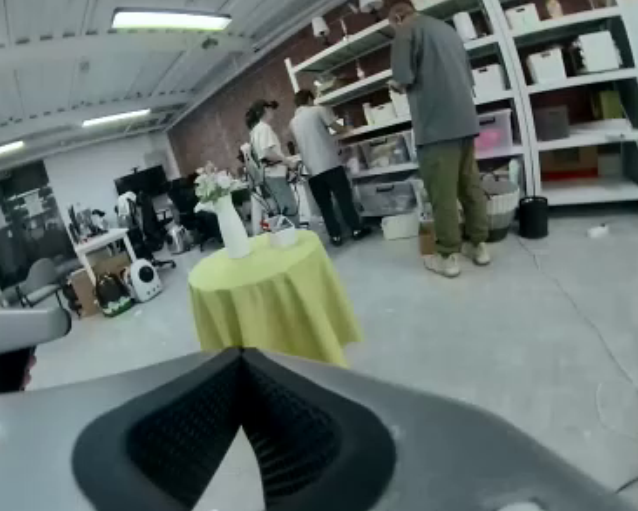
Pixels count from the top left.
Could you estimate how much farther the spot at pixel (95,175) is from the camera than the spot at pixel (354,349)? 8.0 ft
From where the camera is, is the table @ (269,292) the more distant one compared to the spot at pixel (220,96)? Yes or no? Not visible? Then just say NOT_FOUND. no
